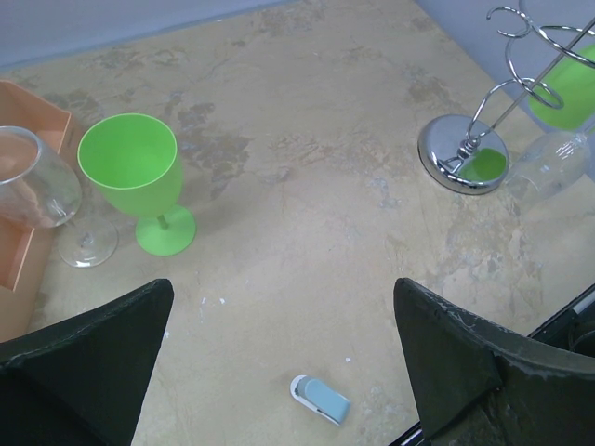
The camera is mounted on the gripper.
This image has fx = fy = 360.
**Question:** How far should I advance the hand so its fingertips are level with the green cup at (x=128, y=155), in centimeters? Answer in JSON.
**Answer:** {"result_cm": 21.7}

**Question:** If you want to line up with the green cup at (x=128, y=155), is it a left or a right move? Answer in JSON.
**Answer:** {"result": "left"}

